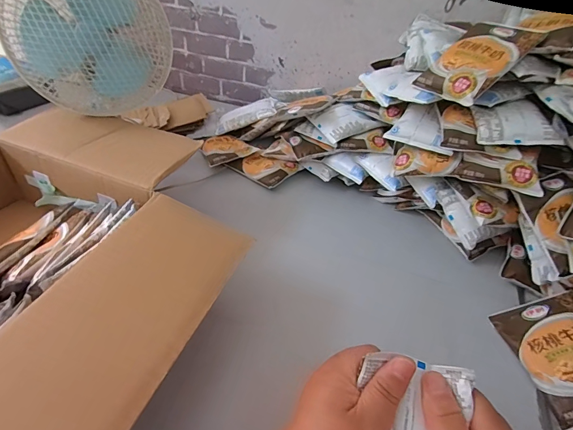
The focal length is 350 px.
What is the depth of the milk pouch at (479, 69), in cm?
45.6
